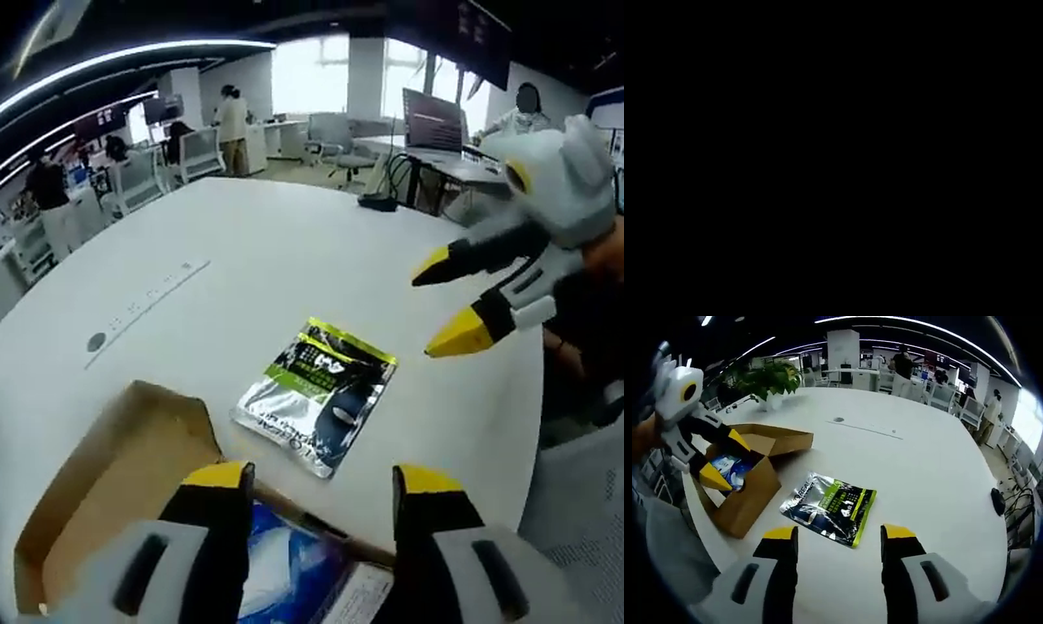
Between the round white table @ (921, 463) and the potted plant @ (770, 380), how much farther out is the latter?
18.9 cm.
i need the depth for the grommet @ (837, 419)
51.0 cm.
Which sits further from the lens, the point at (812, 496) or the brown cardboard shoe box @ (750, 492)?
The point at (812, 496).
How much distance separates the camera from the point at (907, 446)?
37.7 cm.
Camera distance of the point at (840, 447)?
37.8 cm.
